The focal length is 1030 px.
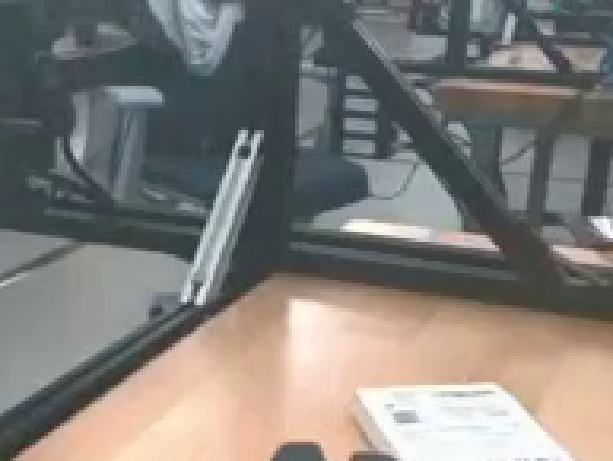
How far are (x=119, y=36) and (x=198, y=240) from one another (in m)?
0.172

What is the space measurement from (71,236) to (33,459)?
40.9 centimetres

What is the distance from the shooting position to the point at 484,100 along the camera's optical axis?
2.023 meters

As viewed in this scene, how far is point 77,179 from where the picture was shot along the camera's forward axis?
0.889m

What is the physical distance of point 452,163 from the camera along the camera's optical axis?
29.81 inches

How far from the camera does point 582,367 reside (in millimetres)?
657

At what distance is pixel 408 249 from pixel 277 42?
7.41 inches

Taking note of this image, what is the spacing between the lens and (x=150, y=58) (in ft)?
2.736

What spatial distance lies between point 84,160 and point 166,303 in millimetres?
215

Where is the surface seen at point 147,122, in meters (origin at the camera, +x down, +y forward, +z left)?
(-0.088, 0.865, 0.132)

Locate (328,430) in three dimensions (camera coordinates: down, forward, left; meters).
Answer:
(0.107, 0.543, -0.011)

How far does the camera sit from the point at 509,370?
64.4cm

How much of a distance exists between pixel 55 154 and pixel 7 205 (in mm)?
65

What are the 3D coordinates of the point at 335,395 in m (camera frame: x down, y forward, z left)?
(0.096, 0.591, -0.016)

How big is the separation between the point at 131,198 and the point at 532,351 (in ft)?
1.247

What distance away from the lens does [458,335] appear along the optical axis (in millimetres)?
698

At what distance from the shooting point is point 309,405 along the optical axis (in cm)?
57.4

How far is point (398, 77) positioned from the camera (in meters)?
0.764
